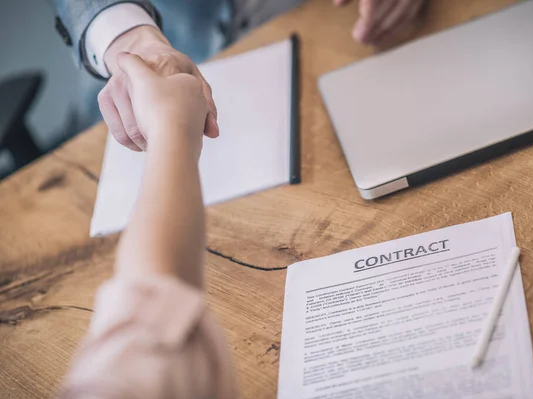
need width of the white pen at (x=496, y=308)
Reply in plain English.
Best guess: 9 mm.
